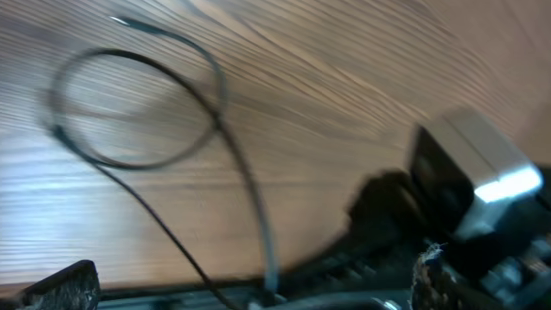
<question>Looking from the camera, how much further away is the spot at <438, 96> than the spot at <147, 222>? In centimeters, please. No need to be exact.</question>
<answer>19 centimetres</answer>
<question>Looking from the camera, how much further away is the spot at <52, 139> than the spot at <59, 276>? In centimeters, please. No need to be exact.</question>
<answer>21 centimetres</answer>
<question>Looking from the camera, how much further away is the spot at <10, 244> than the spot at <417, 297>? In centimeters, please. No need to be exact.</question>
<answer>22 centimetres</answer>
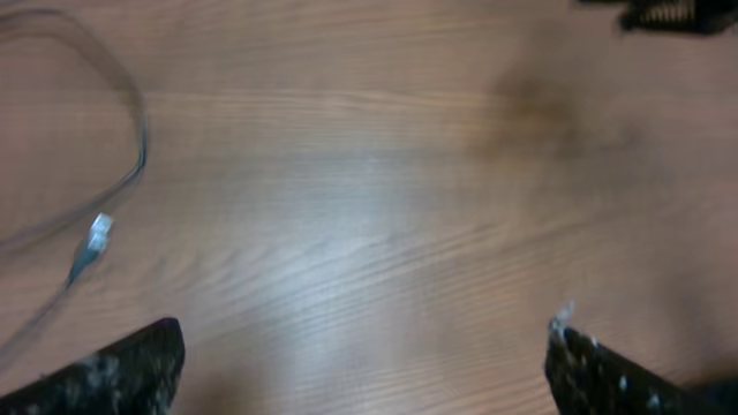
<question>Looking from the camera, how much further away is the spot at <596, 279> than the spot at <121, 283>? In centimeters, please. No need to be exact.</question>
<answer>12 centimetres</answer>
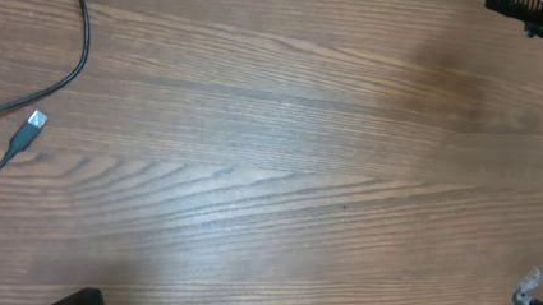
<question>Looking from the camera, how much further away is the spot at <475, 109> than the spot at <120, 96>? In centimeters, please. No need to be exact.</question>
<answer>12 centimetres</answer>
